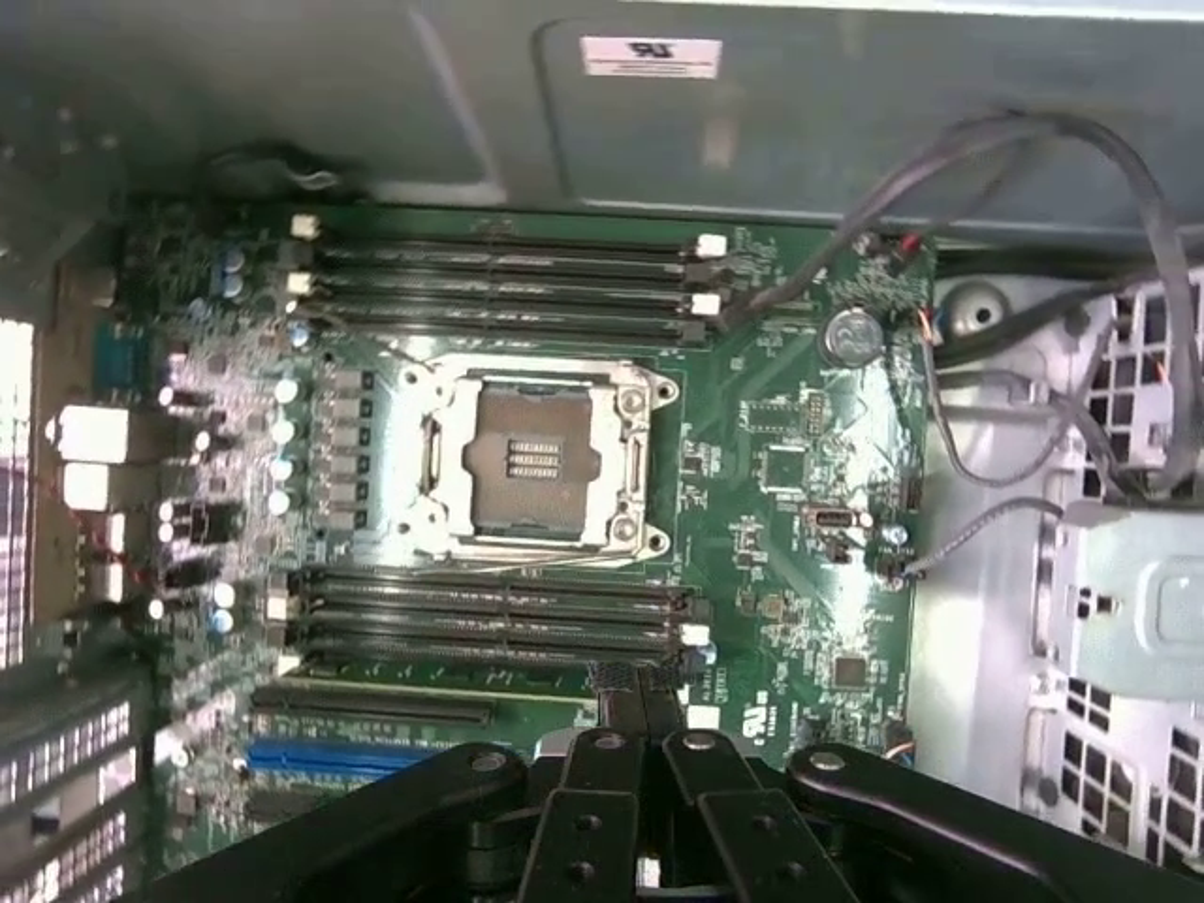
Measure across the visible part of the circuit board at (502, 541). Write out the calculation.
True size ≈ 27.7 cm
Edge pixels: (159, 536), (911, 549)
Size in pixels = √((911 − 159)² + (549 − 536)²) = 752 px
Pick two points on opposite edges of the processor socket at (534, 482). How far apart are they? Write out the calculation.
True size ≈ 7.6 cm
Edge pixels: (530, 563), (541, 358)
Size in pixels = √((541 − 530)² + (563 − 358)²) = 205 px
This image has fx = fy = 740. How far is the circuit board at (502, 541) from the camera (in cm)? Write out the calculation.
Depth = focal length × true size ÷ size in pixels = 740 × 27.7 ÷ 752 = 27.3 cm
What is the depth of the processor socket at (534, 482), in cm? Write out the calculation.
Depth = focal length × true size ÷ size in pixels = 740 × 7.6 ÷ 205 = 27.4 cm
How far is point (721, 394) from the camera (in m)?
0.275
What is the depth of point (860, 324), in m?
0.267
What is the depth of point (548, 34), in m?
0.162
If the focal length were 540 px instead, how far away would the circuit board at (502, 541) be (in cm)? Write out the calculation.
Depth = focal length × true size ÷ size in pixels = 540 × 27.7 ÷ 752 = 19.9 cm
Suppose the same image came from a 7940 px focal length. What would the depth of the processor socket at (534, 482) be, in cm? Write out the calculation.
Depth = focal length × true size ÷ size in pixels = 7940 × 7.6 ÷ 205 = 294.4 cm
